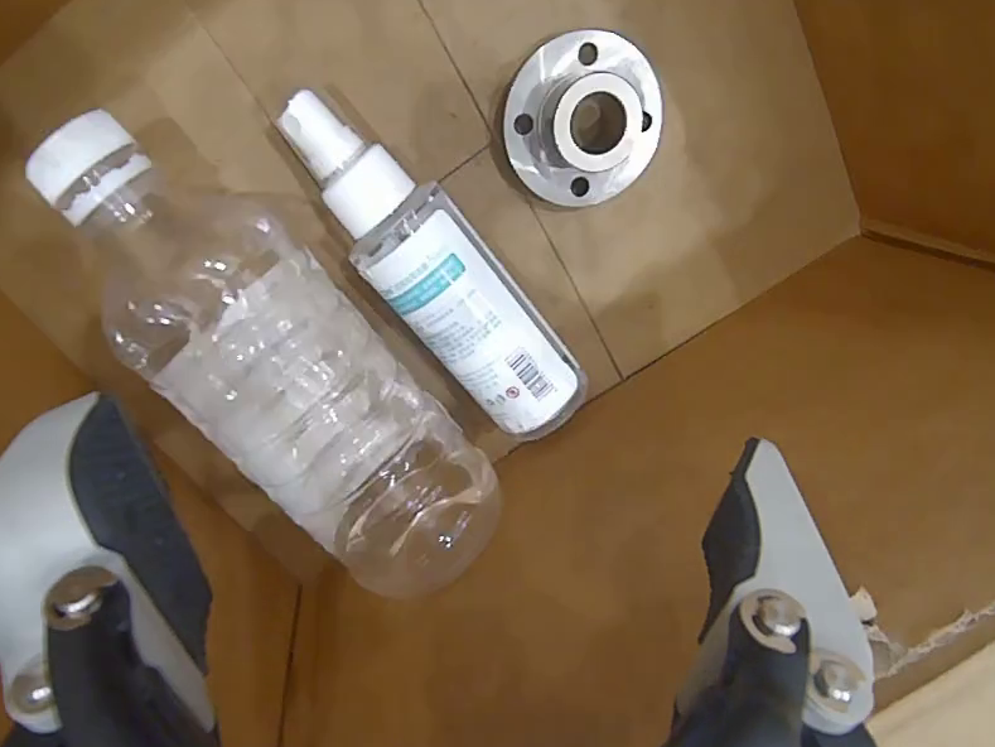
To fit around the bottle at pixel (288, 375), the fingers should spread 6.7 cm.
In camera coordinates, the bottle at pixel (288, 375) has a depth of 19.7 cm.
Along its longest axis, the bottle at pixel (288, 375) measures 19.3 cm.
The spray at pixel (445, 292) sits 20.1 cm from the camera.
